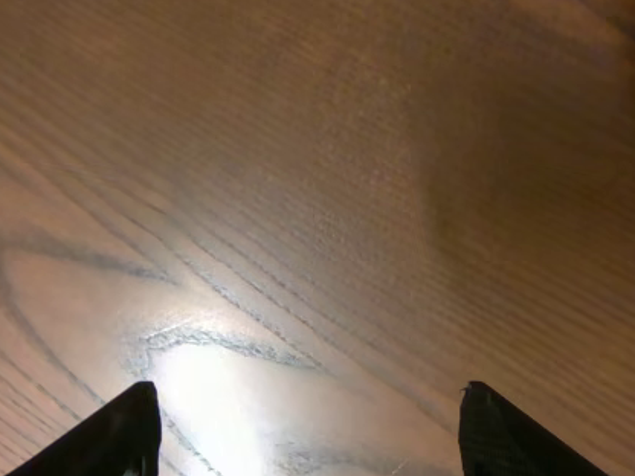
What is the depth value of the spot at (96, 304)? Depth: 24.4 centimeters.
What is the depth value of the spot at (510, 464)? Depth: 7.3 centimeters.
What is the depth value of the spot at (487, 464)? Depth: 8.2 centimeters.
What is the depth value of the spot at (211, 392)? Depth: 23.7 centimeters.
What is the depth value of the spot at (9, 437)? Depth: 25.1 centimeters.
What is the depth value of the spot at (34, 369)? Depth: 24.9 centimeters.
